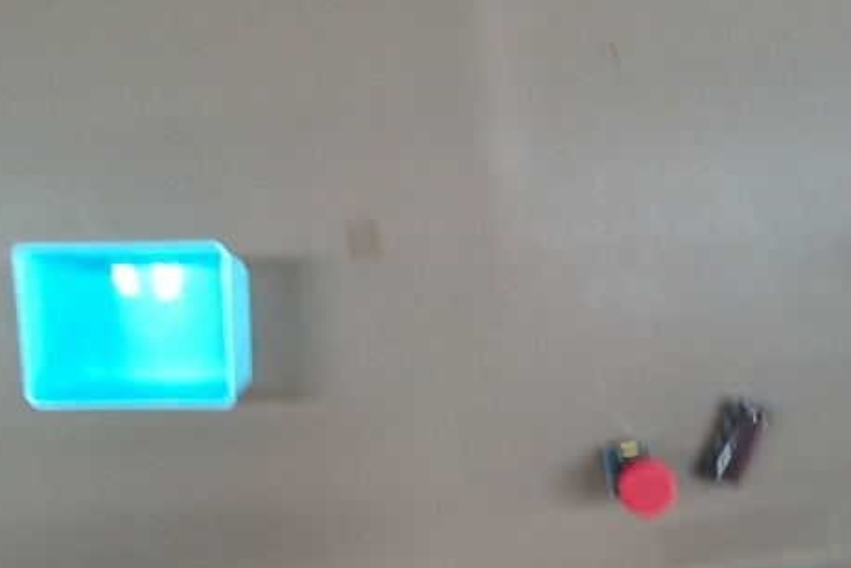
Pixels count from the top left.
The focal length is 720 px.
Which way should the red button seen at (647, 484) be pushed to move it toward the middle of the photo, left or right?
left
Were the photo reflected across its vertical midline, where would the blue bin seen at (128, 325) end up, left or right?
right
